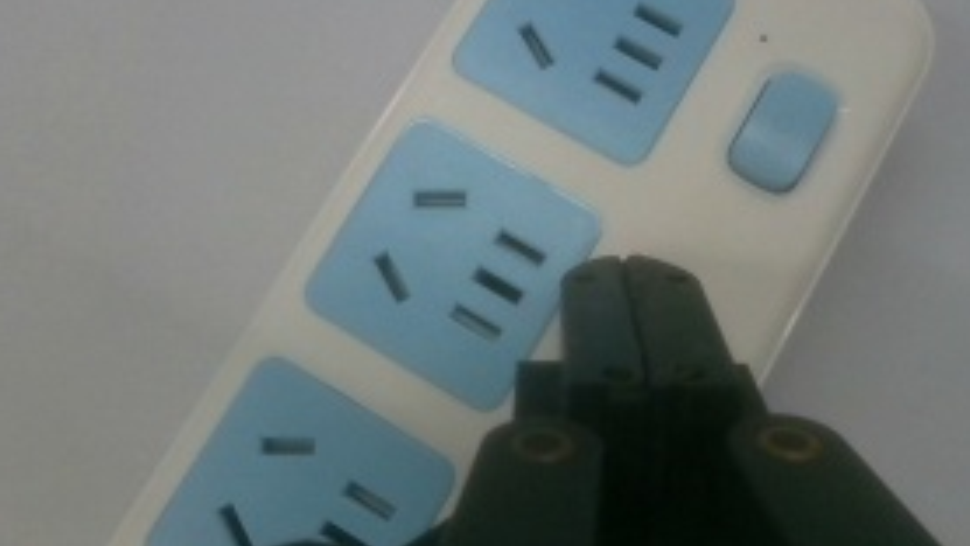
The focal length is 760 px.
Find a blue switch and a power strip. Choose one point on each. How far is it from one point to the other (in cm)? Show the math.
Blue switch: pixel (786, 134), depth: about 11.3 cm
Power strip: pixel (639, 113), depth: about 11.5 cm
Offset in the image plane: about 2.2 cm
Depth offset = 11.5 - 11.3 = 0.2 cm
Distance = sqrt(offset in the image plane^2 + depth offset^2) = sqrt(2.2^2 + 0.2^2) = 2.2 cm
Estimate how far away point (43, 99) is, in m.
0.149
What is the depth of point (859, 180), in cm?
11.3
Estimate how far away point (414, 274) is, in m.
0.112
